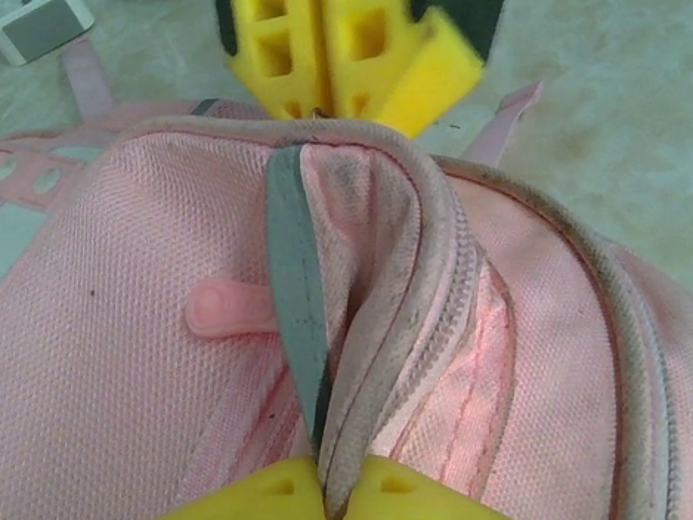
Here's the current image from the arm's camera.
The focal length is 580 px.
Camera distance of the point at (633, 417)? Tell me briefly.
Estimated at 10.1 cm.
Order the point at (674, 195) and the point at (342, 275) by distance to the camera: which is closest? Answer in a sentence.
The closer one is the point at (342, 275).
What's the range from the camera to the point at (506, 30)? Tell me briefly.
Roughly 39.3 cm.
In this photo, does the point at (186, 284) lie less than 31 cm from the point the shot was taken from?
yep
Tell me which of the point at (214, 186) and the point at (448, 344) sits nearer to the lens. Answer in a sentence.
Pretty sure it's the point at (448, 344).
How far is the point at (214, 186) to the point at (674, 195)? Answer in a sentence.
It's about 23.8 cm.
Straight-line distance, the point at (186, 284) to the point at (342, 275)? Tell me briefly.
Looks like 5.0 cm.
